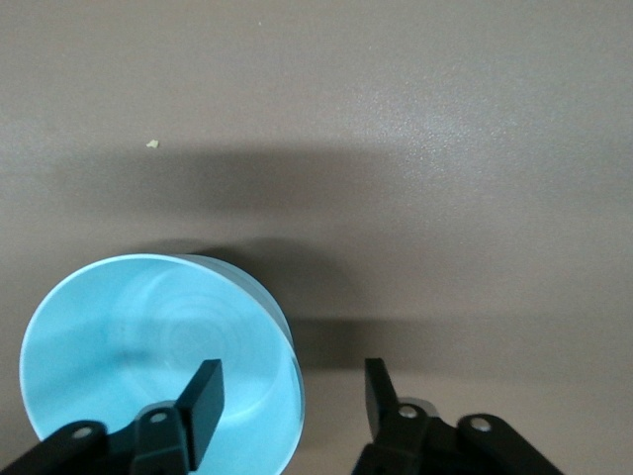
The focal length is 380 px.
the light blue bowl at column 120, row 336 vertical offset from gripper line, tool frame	0.3 cm up.
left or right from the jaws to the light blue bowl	Left.
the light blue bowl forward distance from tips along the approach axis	4.1 cm.
